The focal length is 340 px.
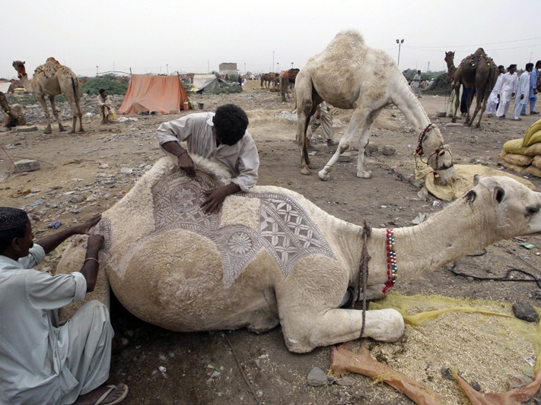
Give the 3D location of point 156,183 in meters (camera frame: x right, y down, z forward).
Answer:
(-0.89, -0.15, 2.64)

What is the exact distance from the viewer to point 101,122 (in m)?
14.1

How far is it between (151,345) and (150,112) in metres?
16.7

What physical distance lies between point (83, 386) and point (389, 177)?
639 cm

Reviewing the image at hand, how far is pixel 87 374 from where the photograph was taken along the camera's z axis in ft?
6.94

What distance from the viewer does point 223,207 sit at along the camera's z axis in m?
2.58

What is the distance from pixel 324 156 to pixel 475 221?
21.8ft

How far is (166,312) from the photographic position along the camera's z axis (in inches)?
94.8

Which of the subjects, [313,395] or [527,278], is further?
[527,278]

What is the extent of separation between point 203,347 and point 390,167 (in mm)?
6341

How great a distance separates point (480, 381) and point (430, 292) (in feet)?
3.58

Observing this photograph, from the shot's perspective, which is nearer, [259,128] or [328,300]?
[328,300]

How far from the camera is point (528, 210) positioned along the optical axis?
2418 mm

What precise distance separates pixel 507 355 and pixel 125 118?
1609cm

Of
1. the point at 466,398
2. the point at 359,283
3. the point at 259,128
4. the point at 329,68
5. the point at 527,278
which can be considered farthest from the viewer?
the point at 259,128

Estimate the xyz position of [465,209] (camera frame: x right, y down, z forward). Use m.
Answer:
(1.47, 0.05, 2.56)

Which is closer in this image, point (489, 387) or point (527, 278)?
point (489, 387)

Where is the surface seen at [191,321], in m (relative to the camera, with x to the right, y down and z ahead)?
(-0.57, 0.86, 2.45)

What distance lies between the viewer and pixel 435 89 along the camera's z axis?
27.1 m

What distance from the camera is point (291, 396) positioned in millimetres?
2225

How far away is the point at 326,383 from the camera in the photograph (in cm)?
227

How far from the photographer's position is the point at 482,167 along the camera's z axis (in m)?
6.63

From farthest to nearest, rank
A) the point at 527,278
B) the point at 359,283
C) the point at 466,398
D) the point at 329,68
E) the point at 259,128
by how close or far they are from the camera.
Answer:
the point at 259,128, the point at 329,68, the point at 527,278, the point at 359,283, the point at 466,398
